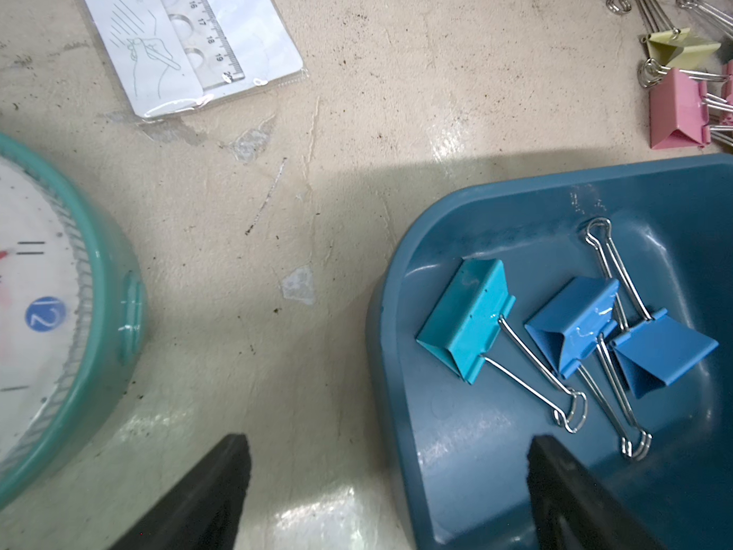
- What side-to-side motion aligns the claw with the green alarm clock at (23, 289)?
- 110 mm left
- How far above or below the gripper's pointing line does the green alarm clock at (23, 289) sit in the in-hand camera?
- 32 mm up
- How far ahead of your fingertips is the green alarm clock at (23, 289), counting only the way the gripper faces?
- approximately 26 mm
